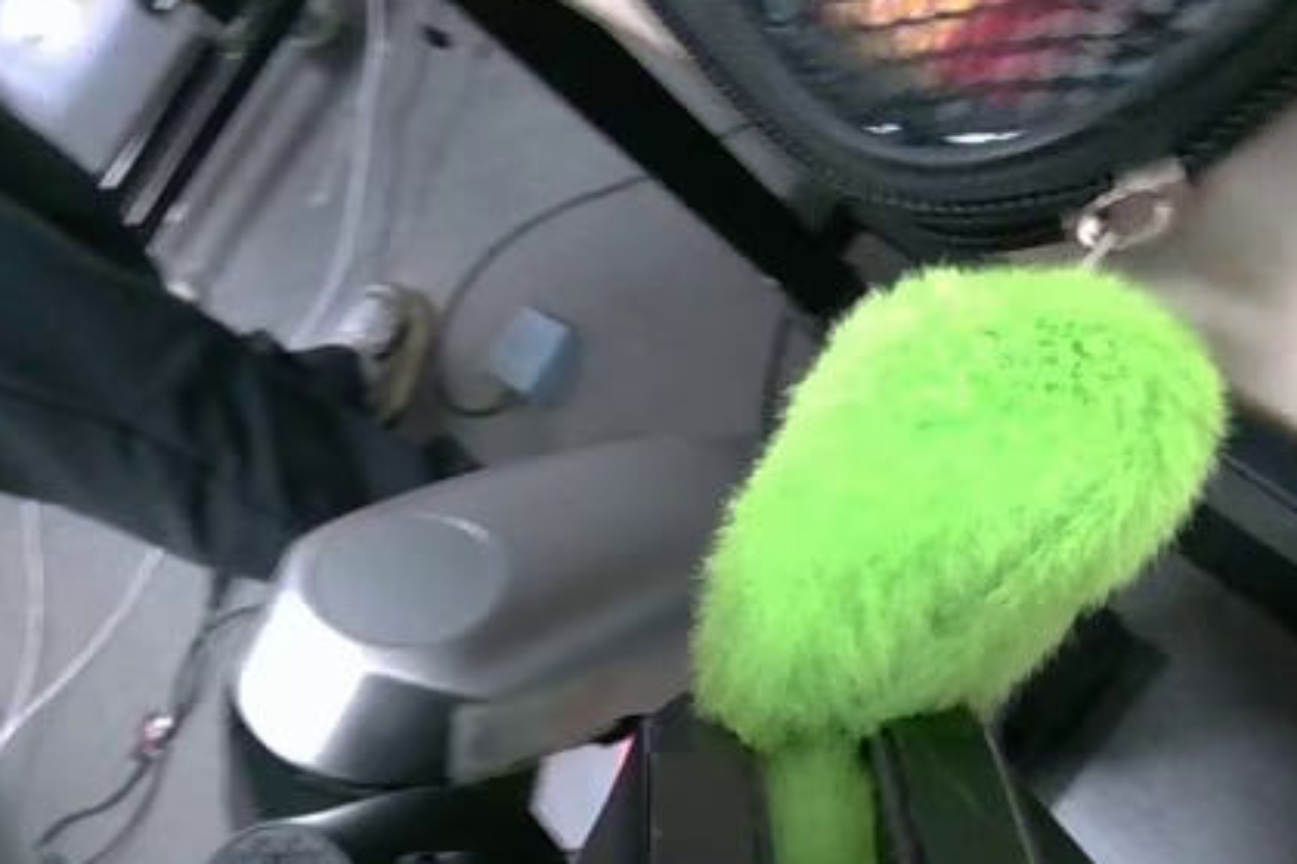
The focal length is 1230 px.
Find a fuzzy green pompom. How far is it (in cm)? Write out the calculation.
Location: (1001, 435)
Edges: (813, 735), (1102, 277)
Size in pixels = √((1102 - 813)² + (735 - 277)²) = 542 px
Physical size ≈ 3.5 cm
Depth = focal length · physical size / size in pixels = 1230 · 3.5 / 542 = 7.9 cm
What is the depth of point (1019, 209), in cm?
14.6
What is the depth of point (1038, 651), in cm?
8.2
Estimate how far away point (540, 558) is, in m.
0.346
